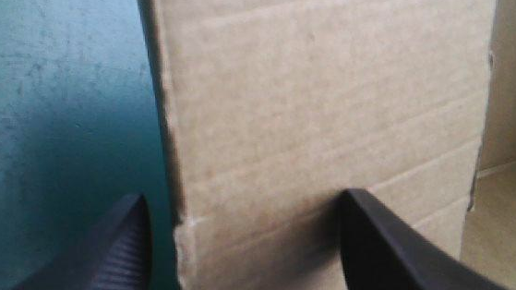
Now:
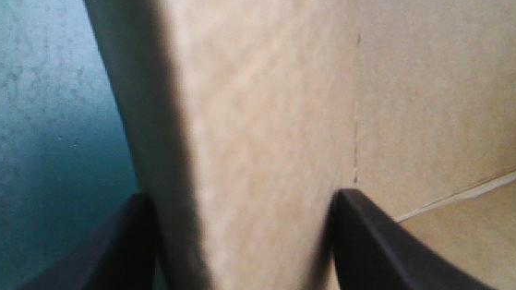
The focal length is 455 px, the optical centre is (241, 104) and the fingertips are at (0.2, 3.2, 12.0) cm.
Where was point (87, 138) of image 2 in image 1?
[100, 128]
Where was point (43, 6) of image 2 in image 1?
[67, 5]
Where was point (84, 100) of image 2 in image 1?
[100, 93]
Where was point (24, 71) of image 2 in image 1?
[48, 62]
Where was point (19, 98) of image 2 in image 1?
[43, 87]
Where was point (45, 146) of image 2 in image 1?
[63, 132]
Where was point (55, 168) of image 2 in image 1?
[72, 153]
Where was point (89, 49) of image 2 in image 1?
[105, 47]
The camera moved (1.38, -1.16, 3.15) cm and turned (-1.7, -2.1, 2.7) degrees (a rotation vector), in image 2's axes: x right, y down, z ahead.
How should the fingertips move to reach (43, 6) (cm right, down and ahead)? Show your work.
Same point in image 1: (67, 5)
Lens distortion: small
Without the rotation = (67, 5) rotated by (1.7, 2.1, -2.7) degrees = (80, 0)
Disparity in x = 80 - 43 = 37 px
Pixels from centre = 80 - 241 = -161 px
Depth = (focal length × move right - pixels from centre × move ahead) / disparity = (455 × 1.38 - (-161) × 3.15) / 37 = (627.9 - (-507.15)) / 37 = 1135.05 / 37 = 30.7 cm
Right of the camera = (x - centre x) × depth / focal length = (43 - 241) × 30.7 / 455 = -13.4 cm
Down from the camera = (y - centre y) × depth / focal length = (6 - 104) × 30.7 / 455 = -6.6 cm
From the fingertips = (right, down, depth) - fingertips = (-13.4, -6.6, 30.7) - (0.2, 3.2, 12.0) = (-13.6, -9.8, 18.7) cm
Between the fingers? no
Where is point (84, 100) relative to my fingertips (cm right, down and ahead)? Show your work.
Same point in image 1: (100, 93)
Lens distortion: small
Without the rotation = (100, 93) rotated by (1.7, 2.1, -2.7) degrees = (117, 86)
Disparity in x = 117 - 84 = 33 px
Pixels from centre = 117 - 241 = -124 px
Depth = (focal length × move right - pixels from centre × move ahead) / disparity = (455 × 1.38 - (-124) × 3.15) / 33 = (627.9 - (-390.6)) / 33 = 1018.5 / 33 = 30.9 cm
Right of the camera = (x - centre x) × depth / focal length = (84 - 241) × 30.9 / 455 = -10.7 cm
Down from the camera = (y - centre y) × depth / focal length = (100 - 104) × 30.9 / 455 = -0.3 cm
From the fingertips = (right, down, depth) - fingertips = (-10.7, -0.3, 30.9) - (0.2, 3.2, 12.0) = (-10.9, -3.5, 18.9) cm
Between the fingers? no
